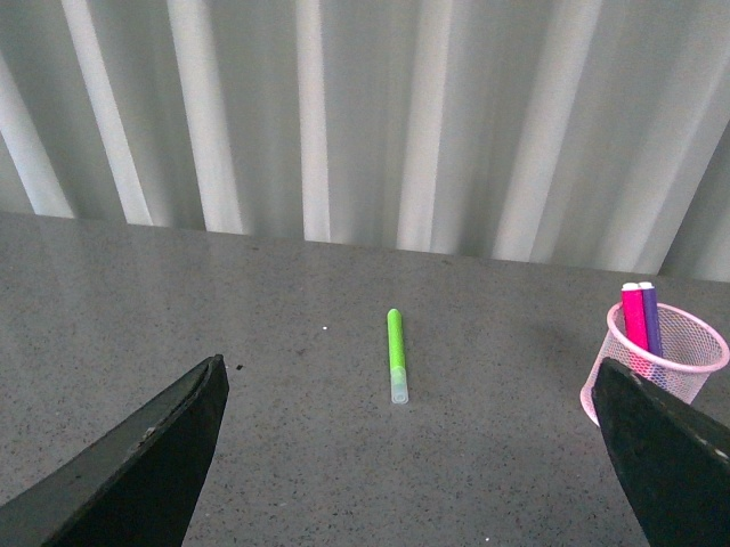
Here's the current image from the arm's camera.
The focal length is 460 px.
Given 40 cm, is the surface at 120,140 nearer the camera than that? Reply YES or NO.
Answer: NO
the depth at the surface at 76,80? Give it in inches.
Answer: About 24.8 in.
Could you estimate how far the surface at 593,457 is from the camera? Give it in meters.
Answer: 0.385 m from the camera.
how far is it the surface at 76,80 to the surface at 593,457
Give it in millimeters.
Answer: About 776 mm, straight-line.
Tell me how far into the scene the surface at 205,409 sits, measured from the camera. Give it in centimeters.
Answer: About 8.8 cm.
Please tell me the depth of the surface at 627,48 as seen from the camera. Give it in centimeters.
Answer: The surface at 627,48 sits about 54.1 cm away.
